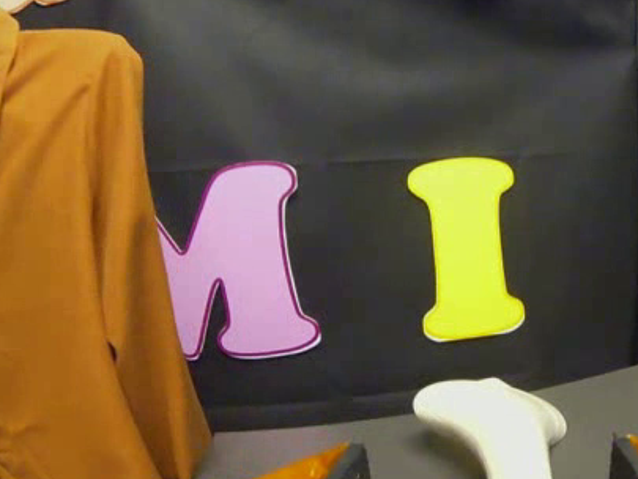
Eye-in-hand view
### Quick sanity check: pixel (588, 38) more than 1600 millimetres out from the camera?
Nope.

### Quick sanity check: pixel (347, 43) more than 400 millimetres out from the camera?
Yep.

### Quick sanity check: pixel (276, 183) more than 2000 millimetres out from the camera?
Nope.

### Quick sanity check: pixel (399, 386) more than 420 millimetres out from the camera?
Yep.

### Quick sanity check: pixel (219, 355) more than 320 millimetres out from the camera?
Yep.

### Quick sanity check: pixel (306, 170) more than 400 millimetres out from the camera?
Yep.

